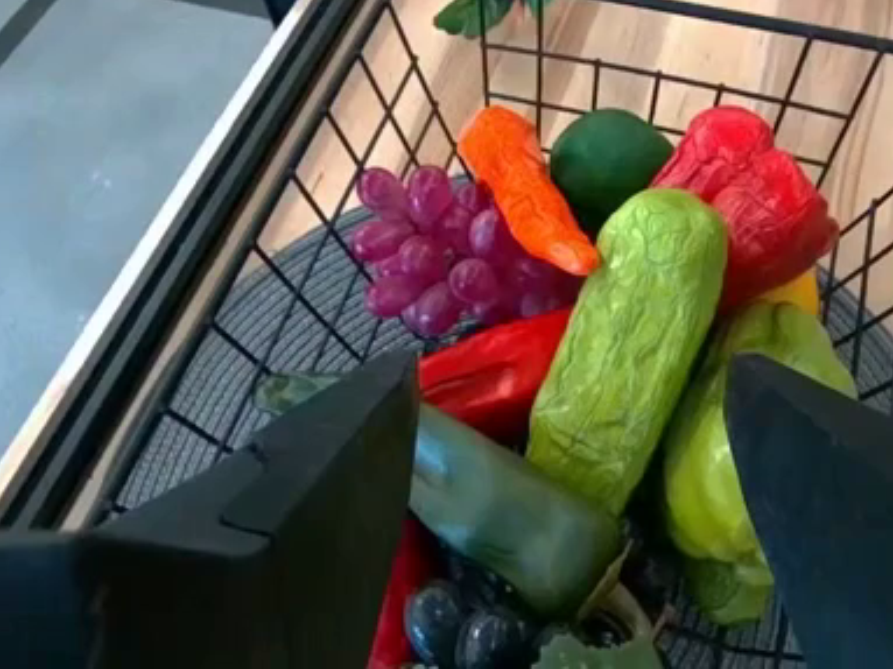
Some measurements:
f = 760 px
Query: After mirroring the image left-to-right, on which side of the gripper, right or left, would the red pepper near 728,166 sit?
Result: left
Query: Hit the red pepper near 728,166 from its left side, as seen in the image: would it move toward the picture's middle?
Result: no
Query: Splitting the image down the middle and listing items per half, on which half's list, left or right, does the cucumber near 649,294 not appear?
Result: left
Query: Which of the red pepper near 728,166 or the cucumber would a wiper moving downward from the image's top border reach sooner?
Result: the red pepper
